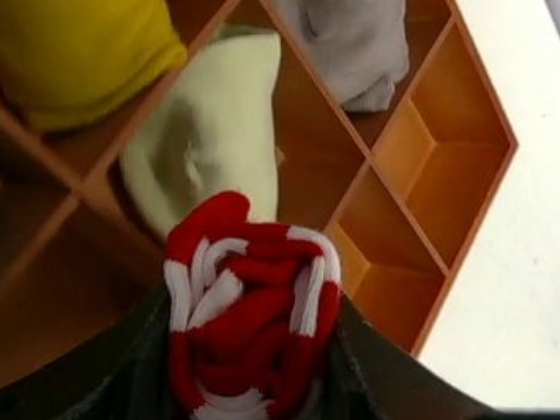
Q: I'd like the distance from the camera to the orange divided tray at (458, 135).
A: About 0.328 m.
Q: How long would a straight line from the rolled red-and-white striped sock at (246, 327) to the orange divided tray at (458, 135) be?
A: About 0.246 m.
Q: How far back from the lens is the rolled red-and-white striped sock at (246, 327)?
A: About 0.113 m.
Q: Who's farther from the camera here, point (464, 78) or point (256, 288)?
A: Point (464, 78).
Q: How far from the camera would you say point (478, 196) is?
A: About 0.306 m.
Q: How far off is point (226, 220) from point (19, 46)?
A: About 0.079 m.
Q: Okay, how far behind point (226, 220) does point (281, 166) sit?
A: About 0.134 m.
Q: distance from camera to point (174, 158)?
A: About 0.194 m.
